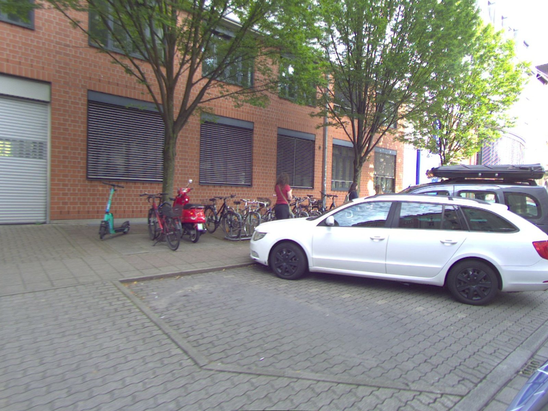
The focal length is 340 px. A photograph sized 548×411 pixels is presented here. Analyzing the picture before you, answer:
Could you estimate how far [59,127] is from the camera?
9.42m

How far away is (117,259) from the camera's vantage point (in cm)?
604

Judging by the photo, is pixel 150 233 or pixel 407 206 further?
pixel 150 233

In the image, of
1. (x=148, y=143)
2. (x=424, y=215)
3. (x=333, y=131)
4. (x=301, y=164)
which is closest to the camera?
(x=424, y=215)

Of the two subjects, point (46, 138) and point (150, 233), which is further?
point (46, 138)

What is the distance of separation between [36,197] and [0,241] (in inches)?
111

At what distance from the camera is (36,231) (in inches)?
318

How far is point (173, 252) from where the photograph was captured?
676 centimetres

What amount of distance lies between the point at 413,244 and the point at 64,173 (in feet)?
30.4

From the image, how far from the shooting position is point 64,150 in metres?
9.54

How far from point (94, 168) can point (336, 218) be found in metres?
7.89

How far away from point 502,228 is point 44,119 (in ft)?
35.7

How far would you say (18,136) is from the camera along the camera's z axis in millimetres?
8987

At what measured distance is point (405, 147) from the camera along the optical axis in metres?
23.2

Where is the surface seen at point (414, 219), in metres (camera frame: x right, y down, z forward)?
(2.11, 0.19, 5.08)

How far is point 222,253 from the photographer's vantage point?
22.9 ft

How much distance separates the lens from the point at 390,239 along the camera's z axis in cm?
512

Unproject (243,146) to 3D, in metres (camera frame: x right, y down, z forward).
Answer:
(-1.33, -2.54, 15.08)

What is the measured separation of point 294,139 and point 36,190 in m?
9.82

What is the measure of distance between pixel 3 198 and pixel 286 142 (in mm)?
10059

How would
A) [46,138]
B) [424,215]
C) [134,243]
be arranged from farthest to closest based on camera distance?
1. [46,138]
2. [134,243]
3. [424,215]

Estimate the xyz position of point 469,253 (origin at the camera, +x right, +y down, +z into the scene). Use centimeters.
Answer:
(275, 65, 478)

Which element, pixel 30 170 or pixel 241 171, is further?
pixel 241 171
